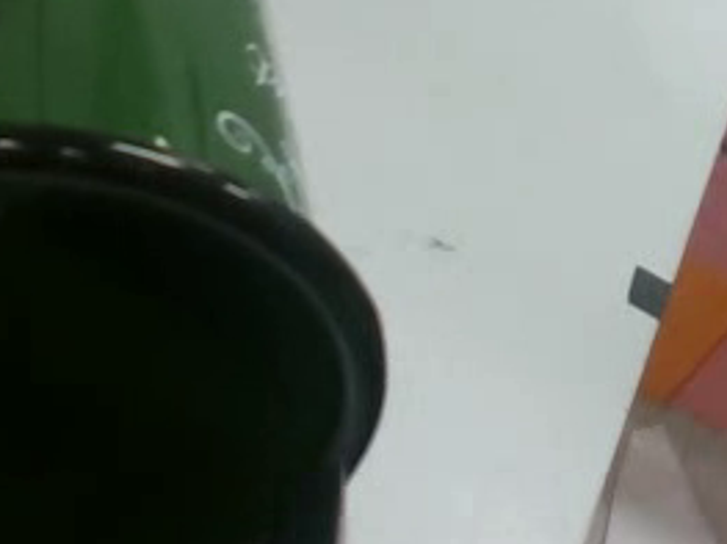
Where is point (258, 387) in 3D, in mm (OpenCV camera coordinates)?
(-14, 15, 222)

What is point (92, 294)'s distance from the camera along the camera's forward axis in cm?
23.8

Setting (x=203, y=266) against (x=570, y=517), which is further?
(x=570, y=517)

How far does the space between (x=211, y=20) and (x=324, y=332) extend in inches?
1.52

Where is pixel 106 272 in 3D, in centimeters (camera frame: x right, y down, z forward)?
(-3.6, 0.0, 23.7)

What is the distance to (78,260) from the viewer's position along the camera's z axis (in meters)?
0.238

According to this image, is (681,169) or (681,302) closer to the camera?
(681,169)

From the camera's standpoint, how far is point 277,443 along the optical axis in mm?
219

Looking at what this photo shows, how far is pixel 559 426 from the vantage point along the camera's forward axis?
0.509 metres

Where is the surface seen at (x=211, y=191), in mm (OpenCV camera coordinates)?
(-15, -8, 169)

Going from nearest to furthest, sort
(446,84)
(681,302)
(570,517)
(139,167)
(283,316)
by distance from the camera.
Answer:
(139,167) → (283,316) → (570,517) → (446,84) → (681,302)

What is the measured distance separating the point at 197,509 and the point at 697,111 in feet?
1.398

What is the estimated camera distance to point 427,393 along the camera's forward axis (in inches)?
19.60

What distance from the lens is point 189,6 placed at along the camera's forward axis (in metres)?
0.191

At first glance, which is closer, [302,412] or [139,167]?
[139,167]

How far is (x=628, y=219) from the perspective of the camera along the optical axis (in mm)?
571

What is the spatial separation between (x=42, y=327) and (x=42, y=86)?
0.246ft

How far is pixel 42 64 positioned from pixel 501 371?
0.353 meters

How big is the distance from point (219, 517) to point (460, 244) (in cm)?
31.9

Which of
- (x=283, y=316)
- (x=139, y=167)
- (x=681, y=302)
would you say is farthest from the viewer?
(x=681, y=302)

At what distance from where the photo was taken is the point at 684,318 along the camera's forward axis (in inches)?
48.71

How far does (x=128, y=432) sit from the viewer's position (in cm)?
23.4

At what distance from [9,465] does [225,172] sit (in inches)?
3.13
